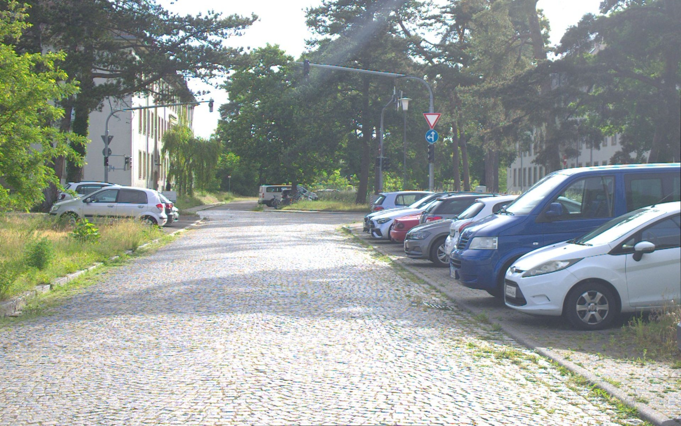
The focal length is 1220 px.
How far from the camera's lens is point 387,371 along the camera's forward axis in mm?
10341

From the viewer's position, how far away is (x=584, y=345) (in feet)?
42.2

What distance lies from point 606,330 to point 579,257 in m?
0.89

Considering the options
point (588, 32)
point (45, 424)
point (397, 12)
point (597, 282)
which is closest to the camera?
point (45, 424)

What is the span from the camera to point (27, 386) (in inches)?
371

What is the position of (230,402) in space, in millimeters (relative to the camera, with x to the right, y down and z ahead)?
(-763, 1351, 8556)

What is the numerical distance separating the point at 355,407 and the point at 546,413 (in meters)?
1.43

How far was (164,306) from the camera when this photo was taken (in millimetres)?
15890

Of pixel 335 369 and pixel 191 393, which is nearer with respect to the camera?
pixel 191 393

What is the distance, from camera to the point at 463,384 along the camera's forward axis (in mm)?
9849

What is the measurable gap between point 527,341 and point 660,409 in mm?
4034

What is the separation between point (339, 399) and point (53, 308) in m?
8.50

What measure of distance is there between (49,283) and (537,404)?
11016mm

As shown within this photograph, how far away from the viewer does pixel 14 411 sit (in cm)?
839

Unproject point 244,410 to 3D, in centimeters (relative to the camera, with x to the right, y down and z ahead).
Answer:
(-65, 138, 839)

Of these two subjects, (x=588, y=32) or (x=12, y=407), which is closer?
(x=12, y=407)

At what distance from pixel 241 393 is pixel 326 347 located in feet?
9.94

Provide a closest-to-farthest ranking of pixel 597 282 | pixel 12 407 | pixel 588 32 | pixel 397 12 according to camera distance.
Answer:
pixel 12 407, pixel 597 282, pixel 588 32, pixel 397 12

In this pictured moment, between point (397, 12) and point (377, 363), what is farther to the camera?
point (397, 12)

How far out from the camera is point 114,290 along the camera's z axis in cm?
1818

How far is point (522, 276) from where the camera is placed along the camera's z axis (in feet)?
48.2

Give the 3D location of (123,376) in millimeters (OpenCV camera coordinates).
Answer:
(-1740, 1354, 9852)

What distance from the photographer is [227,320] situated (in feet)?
45.6
